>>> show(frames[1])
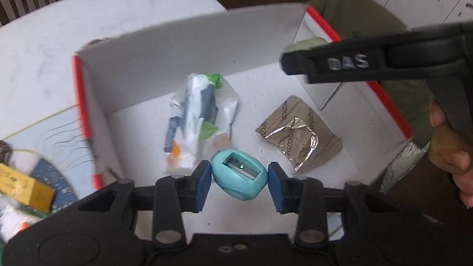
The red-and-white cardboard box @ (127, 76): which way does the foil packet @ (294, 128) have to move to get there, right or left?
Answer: Left
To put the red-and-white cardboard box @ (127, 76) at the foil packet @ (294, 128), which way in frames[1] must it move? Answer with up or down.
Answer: Down
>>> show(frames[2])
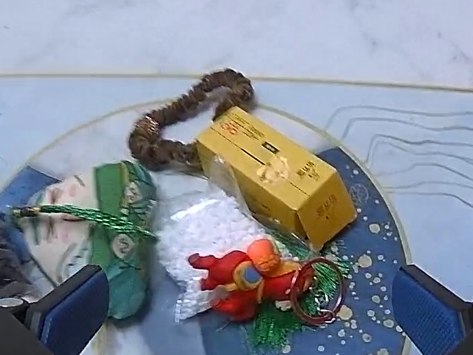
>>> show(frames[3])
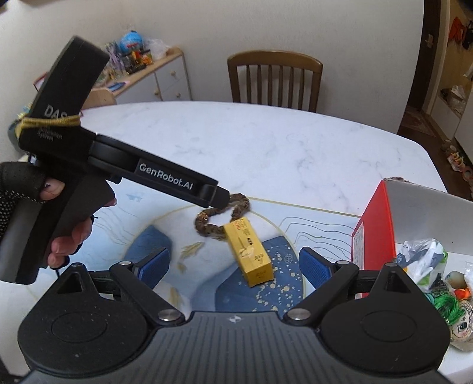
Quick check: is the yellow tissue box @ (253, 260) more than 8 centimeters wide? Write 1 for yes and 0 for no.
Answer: 0
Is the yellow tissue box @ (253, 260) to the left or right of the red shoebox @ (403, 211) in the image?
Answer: Left
